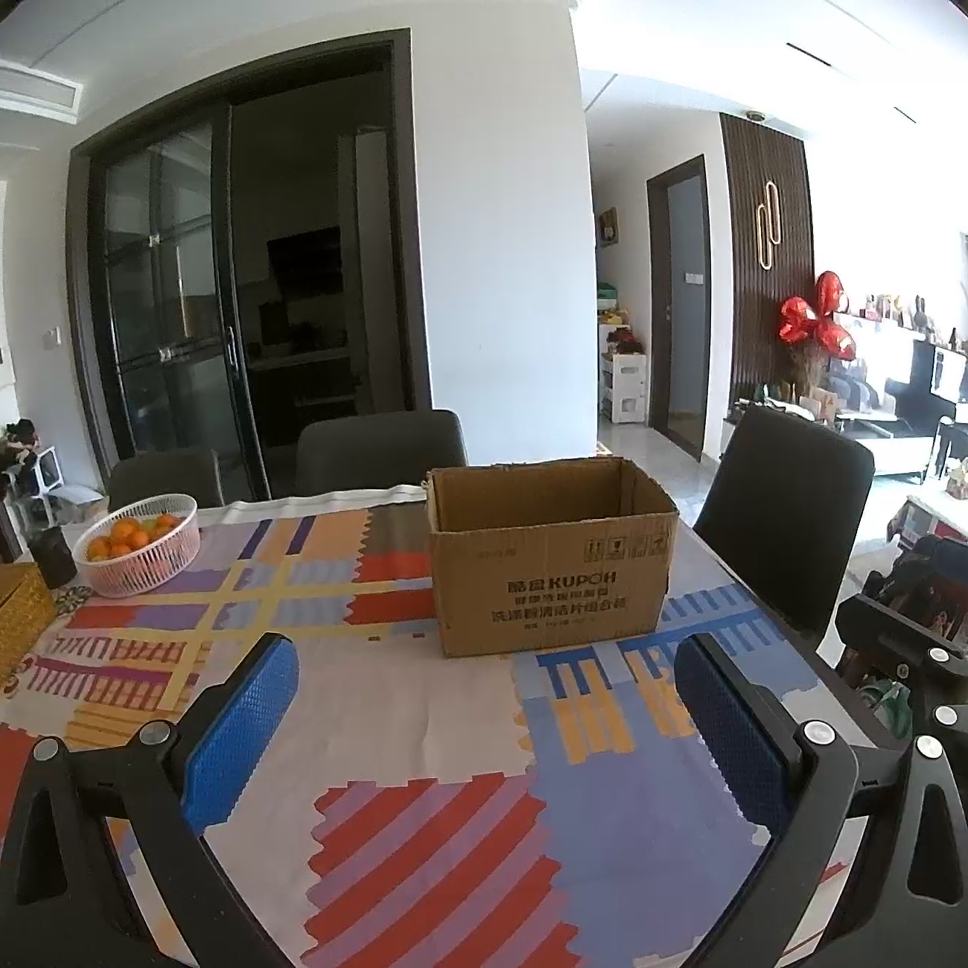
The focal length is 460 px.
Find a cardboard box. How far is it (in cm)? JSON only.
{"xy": [555, 552], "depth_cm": 39.9}
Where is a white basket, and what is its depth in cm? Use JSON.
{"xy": [138, 572], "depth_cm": 54.3}
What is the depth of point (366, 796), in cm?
30.4
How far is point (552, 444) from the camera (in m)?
1.677
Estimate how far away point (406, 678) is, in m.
0.428
